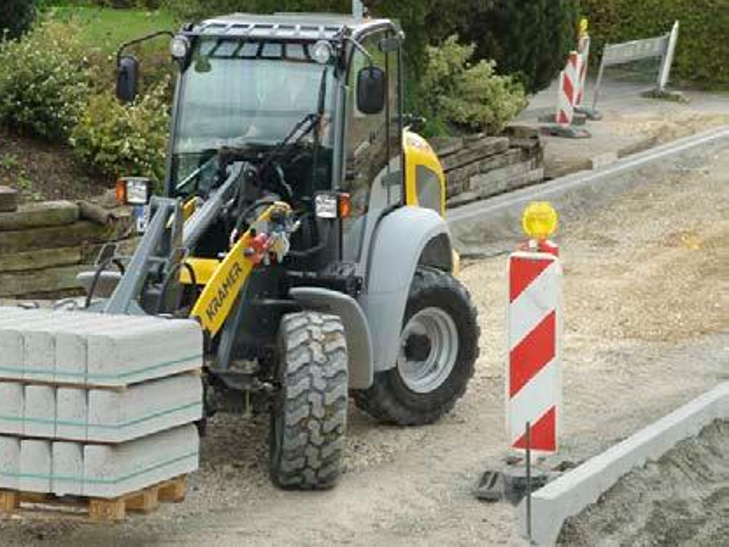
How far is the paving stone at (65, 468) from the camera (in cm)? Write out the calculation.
Edges: (67, 441), (67, 495)
Physical span ≈ 24.3 cm
Apparent span = 495 − 441 = 54 px
Focal length ≈ 2590 px
Distance = focal length × physical span ÷ apparent span = 2590 × 24.3 ÷ 54 = 1165.5 cm
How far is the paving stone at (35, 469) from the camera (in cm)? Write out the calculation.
Edges: (35, 439), (35, 492)
Physical span ≈ 24.0 cm
Apparent span = 492 − 439 = 53 px
Distance = focal length × physical span ÷ apparent span = 2590 × 24.0 ÷ 53 = 1172.8 cm
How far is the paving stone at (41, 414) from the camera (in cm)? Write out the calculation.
Edges: (40, 384), (39, 436)
Physical span ≈ 23.6 cm
Apparent span = √((40 − 39)² + (436 − 384)²) = 52 px
Distance = focal length × physical span ÷ apparent span = 2590 × 23.6 ÷ 52 = 1175.5 cm
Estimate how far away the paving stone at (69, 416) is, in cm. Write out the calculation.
Edges: (72, 387), (70, 440)
Physical span ≈ 23.9 cm
Apparent span = √((72 − 70)² + (440 − 387)²) = 53 px
Distance = focal length × physical span ÷ apparent span = 2590 × 23.9 ÷ 53 = 1167.9 cm
